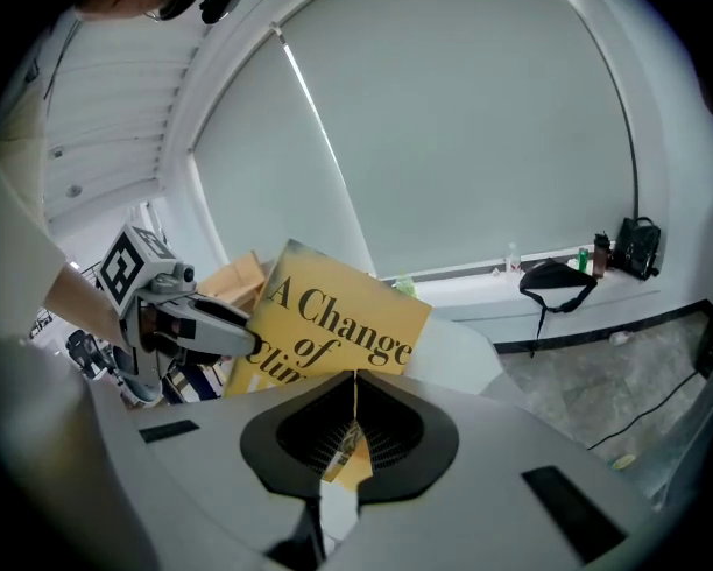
Which is nearest the camera out of the spot at column 489, row 251 and the spot at column 308, row 331? Use a full sentence. Answer: Measured from the camera, the closer of the spot at column 489, row 251 and the spot at column 308, row 331 is the spot at column 308, row 331.
what depth is the spot at column 463, row 329 at
In cm, please. Use a full sentence. Answer: From where the picture was taken, the spot at column 463, row 329 is about 49.5 centimetres away.
Straight-line distance, the spot at column 409, row 265 to the spot at column 336, row 367? In cm, please. Use a full sentence. Answer: distance from the spot at column 409, row 265 to the spot at column 336, row 367 is roughly 94.0 centimetres
What's the depth to the spot at column 336, row 367? In cm, please. Use a full sentence. Answer: The scene depth at the spot at column 336, row 367 is 16.2 centimetres.
How far is the spot at column 489, row 251 located from the spot at column 463, row 329? In cm, please. Use a full sentence. Answer: Between the spot at column 489, row 251 and the spot at column 463, row 329, the distance is 56.5 centimetres.
For this image, is the camera closer to the spot at column 338, row 279 or not, when compared with the spot at column 409, row 265? Answer: yes
I'd like the distance from the camera to the spot at column 364, row 255. In cm, please. Use a full sentence. Answer: Along the camera's viewing axis, the spot at column 364, row 255 is 111.9 centimetres out.
